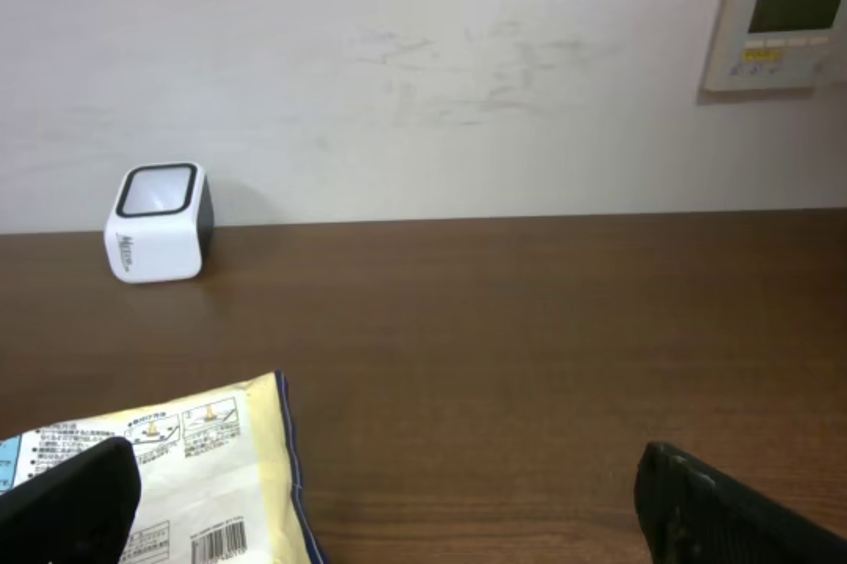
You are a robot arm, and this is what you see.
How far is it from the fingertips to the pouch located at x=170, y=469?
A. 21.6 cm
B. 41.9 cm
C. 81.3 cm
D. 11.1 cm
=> A. 21.6 cm
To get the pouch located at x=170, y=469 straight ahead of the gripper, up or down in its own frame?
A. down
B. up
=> A. down
